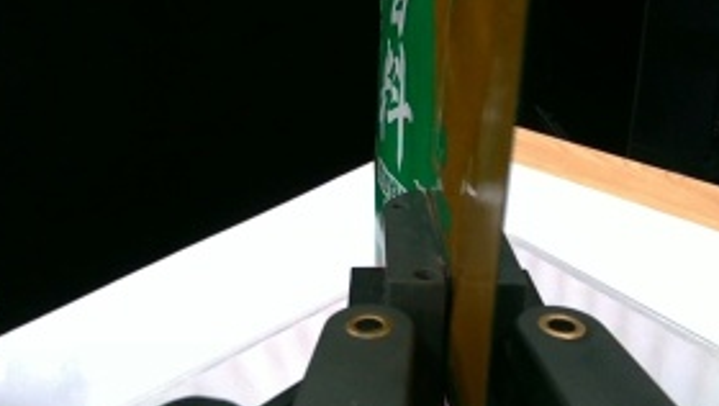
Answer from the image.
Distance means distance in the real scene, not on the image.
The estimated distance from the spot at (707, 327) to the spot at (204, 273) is 33.7 cm.
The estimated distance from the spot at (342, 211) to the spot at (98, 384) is 22.1 cm.
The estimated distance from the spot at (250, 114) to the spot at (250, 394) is 92.0 cm.
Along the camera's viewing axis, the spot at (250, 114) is 108.6 cm out.
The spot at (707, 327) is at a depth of 28.7 cm.
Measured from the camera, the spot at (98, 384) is 34.5 cm away.
